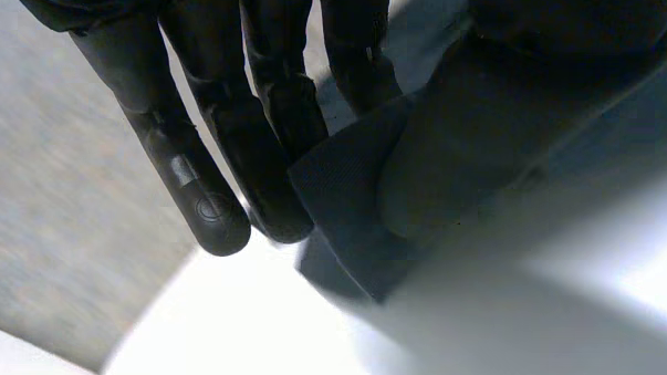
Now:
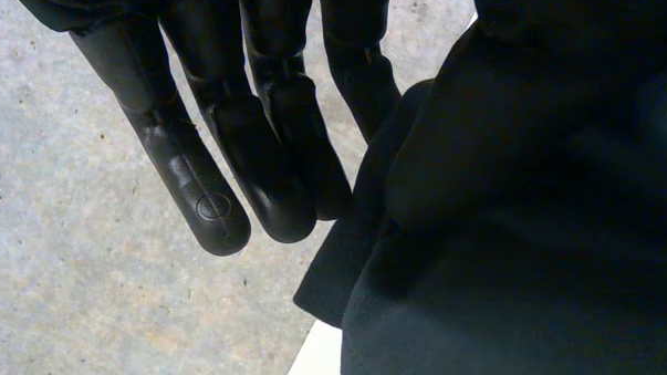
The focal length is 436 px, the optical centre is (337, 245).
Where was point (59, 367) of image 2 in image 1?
[16, 188]
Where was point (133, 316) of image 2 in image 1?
[87, 160]
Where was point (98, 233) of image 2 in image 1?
[65, 82]
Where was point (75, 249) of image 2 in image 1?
[42, 90]
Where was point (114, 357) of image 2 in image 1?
[66, 190]
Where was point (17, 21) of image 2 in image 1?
out of view
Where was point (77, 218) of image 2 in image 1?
[47, 63]
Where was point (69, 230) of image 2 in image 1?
[38, 72]
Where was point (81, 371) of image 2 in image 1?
[36, 195]
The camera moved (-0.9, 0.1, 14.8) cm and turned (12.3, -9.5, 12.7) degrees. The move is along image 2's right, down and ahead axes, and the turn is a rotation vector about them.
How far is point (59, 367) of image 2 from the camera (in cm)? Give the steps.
Match in image 1: (16, 188)
Lens distortion: small
Without the rotation = (16, 188) rotated by (-12.3, 9.5, -12.7) degrees = (119, 341)
Shift in x = 119 - 59 = 60 px
Pixels from centre = 119 - 337 = -218 px
Depth = (focal length * move right - pixels from centre * move ahead) / shift = (436 * (-0.9) - (-218) * 14.8) / 60 = (-392.4 - (-3226.4)) / 60 = 2834 / 60 = 47.2 cm
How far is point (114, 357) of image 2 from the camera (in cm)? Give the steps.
Match in image 1: (66, 190)
Lens distortion: small
Without the rotation = (66, 190) rotated by (-12.3, 9.5, -12.7) degrees = (160, 333)
Shift in x = 160 - 114 = 46 px
Pixels from centre = 160 - 337 = -177 px
Depth = (focal length * move right - pixels from centre * move ahead) / shift = (436 * (-0.9) - (-177) * 14.8) / 46 = (-392.4 - (-2619.6)) / 46 = 2227.2 / 46 = 48.4 cm
